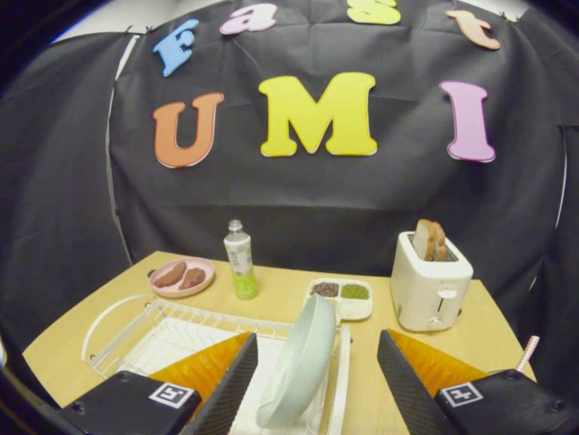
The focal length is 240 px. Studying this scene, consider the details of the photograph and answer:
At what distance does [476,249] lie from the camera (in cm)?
63.7

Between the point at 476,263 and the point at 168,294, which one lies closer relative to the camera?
the point at 168,294

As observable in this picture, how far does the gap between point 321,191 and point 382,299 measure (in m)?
0.402

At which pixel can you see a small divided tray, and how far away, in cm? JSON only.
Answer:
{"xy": [343, 296], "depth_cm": 55.2}

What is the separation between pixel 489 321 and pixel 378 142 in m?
0.634

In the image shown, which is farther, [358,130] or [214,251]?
[214,251]

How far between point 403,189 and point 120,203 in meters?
1.204

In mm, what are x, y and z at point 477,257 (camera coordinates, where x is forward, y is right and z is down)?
(642, 645, 143)

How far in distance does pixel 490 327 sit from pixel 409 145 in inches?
23.86

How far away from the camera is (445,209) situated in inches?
25.33

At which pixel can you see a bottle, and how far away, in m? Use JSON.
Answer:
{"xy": [242, 268], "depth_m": 0.557}

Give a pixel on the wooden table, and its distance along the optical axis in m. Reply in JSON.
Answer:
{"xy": [374, 416], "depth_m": 0.213}

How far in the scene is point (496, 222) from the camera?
593 mm

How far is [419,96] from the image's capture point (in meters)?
0.573

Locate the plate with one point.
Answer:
(301, 363)

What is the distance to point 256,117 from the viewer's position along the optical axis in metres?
0.720

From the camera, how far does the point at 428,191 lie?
2.115 ft

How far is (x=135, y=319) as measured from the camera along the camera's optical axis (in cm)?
37.1

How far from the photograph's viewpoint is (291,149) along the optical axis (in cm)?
72.3

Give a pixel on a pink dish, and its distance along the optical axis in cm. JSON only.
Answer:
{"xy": [182, 277], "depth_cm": 67.0}

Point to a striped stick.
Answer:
(527, 353)

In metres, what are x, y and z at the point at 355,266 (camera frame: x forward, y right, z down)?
(0.768, 0.215, 0.185)

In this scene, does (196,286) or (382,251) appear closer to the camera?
(196,286)
